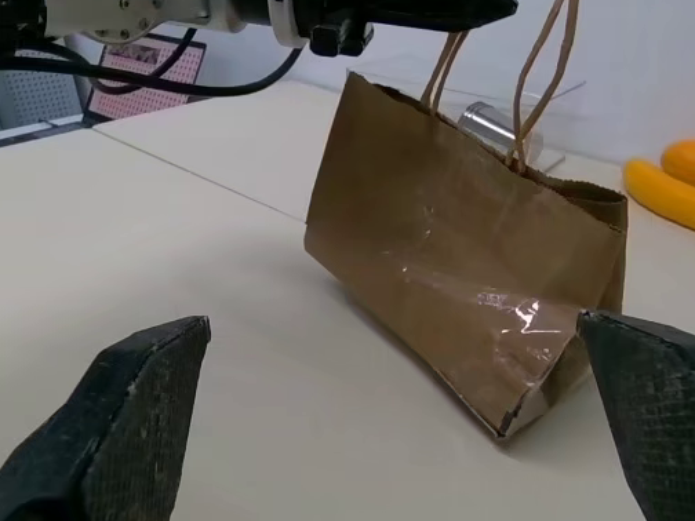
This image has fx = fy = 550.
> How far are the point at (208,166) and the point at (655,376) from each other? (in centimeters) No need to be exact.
~60 cm.
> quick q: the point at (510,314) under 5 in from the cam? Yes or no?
No.
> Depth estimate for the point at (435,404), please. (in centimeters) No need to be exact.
~32 cm.
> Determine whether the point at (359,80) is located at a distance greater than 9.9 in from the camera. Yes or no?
Yes.
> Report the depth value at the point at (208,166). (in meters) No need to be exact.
~0.62 m.
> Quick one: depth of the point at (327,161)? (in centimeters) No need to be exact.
~38 cm.
